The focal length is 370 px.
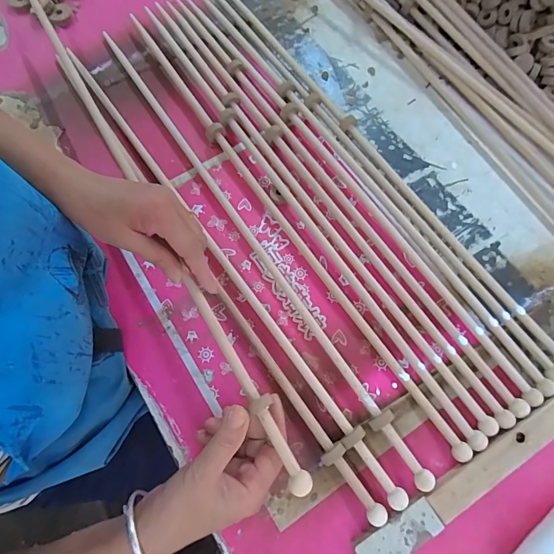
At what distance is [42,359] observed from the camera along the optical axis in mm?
262

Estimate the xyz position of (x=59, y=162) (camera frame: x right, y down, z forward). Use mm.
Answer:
(-190, -100, 323)

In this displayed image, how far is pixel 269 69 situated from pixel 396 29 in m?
0.196

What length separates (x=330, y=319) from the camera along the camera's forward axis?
0.422 m

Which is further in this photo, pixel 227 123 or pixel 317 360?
pixel 227 123

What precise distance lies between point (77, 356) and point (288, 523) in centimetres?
25.3

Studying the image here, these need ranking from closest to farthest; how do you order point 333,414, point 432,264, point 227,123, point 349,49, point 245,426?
point 245,426 → point 333,414 → point 432,264 → point 227,123 → point 349,49

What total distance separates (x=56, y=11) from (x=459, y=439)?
77.6 cm

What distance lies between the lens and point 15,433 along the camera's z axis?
238mm

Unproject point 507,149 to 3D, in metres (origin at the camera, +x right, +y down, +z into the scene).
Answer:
(0.302, -0.167, 0.482)

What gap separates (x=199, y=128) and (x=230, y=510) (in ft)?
1.437

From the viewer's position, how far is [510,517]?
352mm

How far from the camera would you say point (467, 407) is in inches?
15.05

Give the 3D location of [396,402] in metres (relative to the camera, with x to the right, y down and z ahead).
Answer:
(0.126, 0.132, 0.389)

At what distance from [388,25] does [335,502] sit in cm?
62.3

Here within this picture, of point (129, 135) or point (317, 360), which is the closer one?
point (317, 360)

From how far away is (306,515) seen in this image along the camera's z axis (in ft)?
1.191

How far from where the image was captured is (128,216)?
0.313 metres

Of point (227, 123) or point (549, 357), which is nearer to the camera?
point (549, 357)

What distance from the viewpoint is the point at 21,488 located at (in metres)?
0.369

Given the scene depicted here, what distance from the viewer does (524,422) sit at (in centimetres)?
37.0

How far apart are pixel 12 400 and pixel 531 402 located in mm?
456

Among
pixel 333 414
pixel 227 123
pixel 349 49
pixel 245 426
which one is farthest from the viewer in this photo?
pixel 349 49
